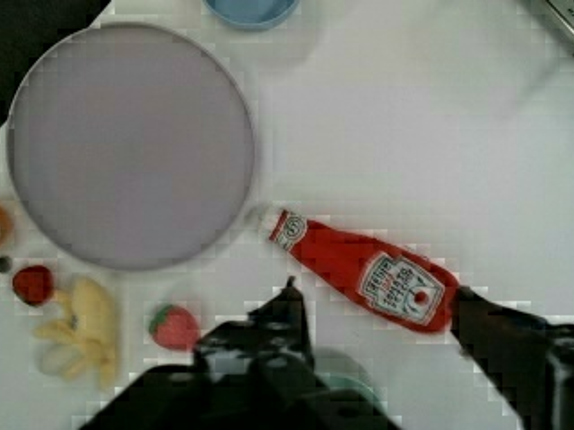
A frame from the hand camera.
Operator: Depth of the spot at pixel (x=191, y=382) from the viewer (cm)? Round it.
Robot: 10 cm
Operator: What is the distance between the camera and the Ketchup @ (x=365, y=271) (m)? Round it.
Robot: 0.54 m
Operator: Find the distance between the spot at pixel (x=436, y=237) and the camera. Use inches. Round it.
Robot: 23 in
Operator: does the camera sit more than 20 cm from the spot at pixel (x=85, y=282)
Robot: yes
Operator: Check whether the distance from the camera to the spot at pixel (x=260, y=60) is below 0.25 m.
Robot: no
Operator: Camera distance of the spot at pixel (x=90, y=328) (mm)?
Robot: 549 mm
